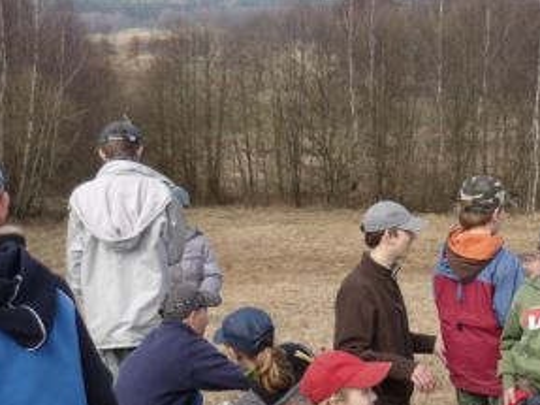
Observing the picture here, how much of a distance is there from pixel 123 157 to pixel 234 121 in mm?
25600

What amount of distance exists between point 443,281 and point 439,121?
2310 cm

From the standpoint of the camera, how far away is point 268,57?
3016 centimetres

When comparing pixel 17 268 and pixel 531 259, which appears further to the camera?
pixel 531 259

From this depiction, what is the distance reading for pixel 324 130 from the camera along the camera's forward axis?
2915 centimetres

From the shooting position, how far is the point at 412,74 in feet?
90.2

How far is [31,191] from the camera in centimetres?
2587

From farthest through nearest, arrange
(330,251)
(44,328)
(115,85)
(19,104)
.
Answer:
(115,85)
(19,104)
(330,251)
(44,328)

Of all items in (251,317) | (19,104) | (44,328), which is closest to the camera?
(44,328)

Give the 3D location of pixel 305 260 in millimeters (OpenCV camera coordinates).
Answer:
(680, 1105, 16955)

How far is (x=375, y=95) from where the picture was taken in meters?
28.0

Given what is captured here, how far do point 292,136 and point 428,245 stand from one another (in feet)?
40.0

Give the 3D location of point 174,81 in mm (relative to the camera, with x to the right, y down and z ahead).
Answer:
(-3177, -4039, 30917)

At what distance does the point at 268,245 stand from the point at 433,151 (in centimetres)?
978

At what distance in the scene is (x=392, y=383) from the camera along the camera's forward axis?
4.77 m

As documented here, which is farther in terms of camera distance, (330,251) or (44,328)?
(330,251)

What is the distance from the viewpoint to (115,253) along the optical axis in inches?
203

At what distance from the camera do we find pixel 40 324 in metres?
2.33

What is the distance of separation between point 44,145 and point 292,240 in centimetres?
905

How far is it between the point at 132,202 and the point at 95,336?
30.9 inches

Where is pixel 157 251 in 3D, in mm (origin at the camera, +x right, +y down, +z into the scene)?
(-629, 278, 5147)

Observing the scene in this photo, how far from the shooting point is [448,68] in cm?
2683

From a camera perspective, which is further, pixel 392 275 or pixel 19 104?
pixel 19 104
